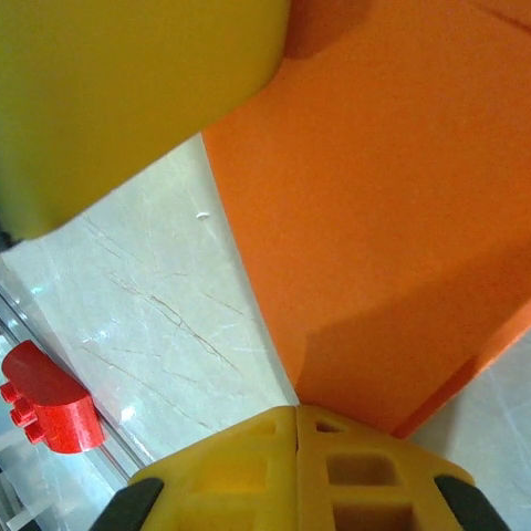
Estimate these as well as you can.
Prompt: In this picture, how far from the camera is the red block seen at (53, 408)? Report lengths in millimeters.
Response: About 189mm

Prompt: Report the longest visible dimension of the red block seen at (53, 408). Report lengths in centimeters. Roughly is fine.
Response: About 6cm

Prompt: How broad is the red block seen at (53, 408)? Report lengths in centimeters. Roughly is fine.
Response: About 4cm

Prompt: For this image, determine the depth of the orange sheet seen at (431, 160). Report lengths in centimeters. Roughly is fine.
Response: About 5cm

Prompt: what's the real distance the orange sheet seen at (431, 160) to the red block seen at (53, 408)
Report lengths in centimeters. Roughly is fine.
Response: About 20cm

